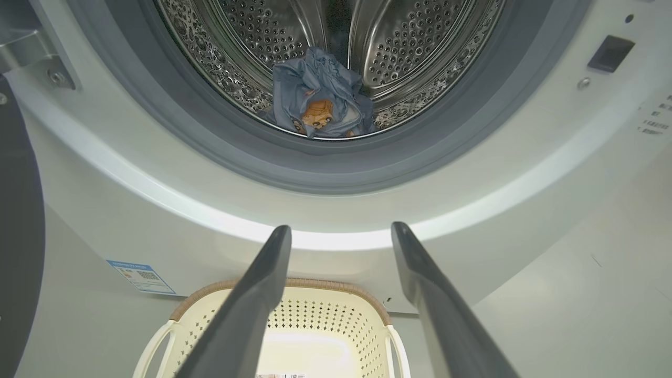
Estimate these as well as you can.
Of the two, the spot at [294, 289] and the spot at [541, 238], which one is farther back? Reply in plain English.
Probably the spot at [294, 289].

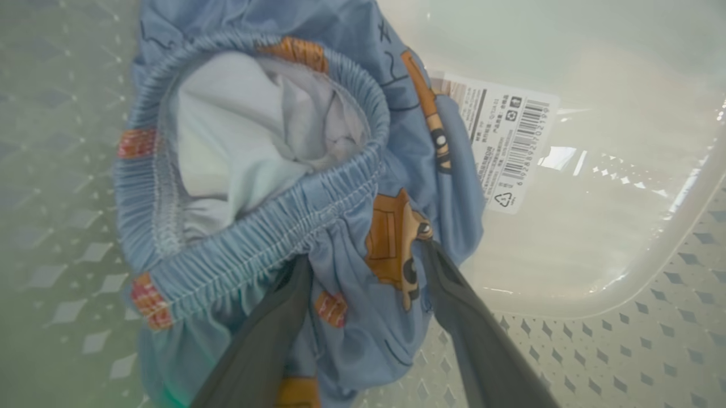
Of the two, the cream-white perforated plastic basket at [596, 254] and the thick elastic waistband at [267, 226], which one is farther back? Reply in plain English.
Probably the cream-white perforated plastic basket.

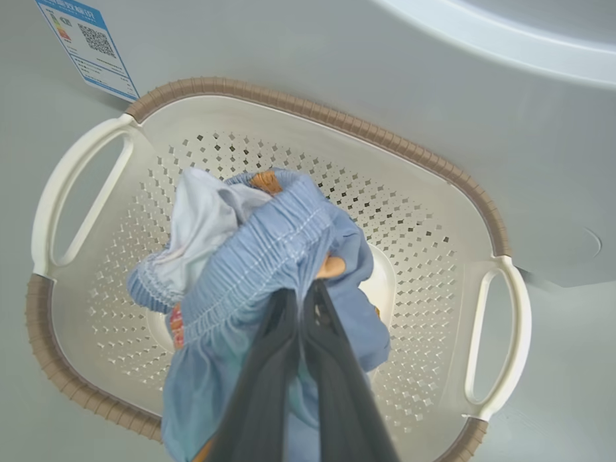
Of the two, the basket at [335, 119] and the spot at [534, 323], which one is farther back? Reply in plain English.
Probably the spot at [534, 323].

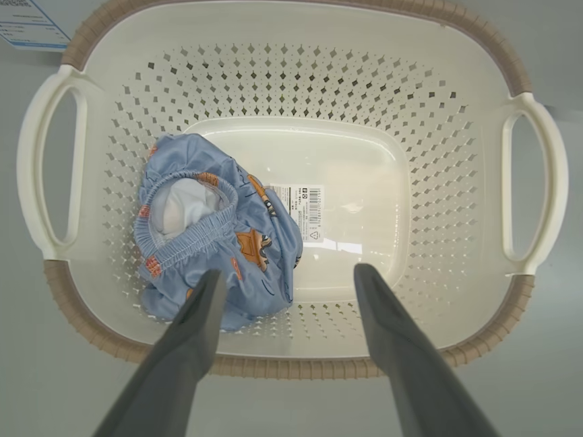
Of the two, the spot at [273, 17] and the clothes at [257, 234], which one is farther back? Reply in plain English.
Probably the clothes at [257, 234].

